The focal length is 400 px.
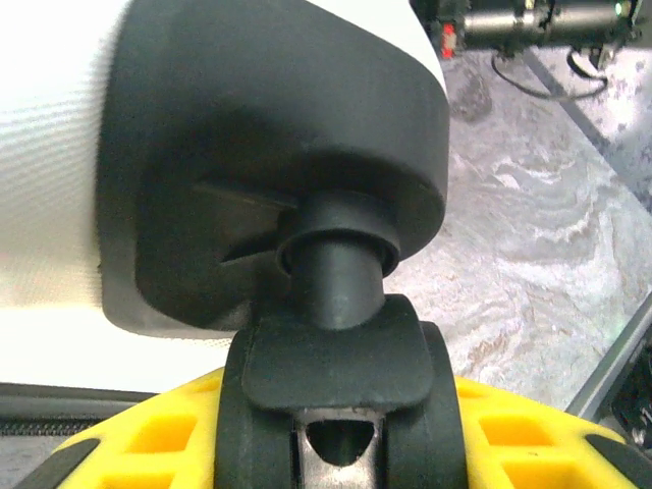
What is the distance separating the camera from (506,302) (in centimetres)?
37.5

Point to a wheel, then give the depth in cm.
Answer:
[435, 409], 6.5 cm

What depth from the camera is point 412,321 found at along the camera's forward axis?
0.235 feet

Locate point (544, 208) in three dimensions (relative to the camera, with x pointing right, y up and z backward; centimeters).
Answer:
(24.9, 4.3, -46.3)

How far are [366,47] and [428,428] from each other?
0.225 feet

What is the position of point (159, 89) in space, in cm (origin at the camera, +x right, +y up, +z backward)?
(-2.9, 2.6, -6.6)

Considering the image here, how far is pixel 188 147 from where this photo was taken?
0.224ft

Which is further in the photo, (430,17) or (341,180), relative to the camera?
(430,17)

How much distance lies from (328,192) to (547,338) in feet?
1.23

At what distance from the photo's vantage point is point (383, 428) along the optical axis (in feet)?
0.21

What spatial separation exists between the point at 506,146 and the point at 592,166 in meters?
0.16

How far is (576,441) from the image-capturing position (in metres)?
0.06

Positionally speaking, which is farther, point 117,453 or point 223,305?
point 223,305

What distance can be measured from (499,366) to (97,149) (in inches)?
13.69

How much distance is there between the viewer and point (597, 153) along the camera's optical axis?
57.3cm

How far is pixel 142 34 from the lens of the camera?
0.07 metres

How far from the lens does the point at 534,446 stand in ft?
0.20

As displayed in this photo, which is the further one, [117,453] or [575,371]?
[575,371]
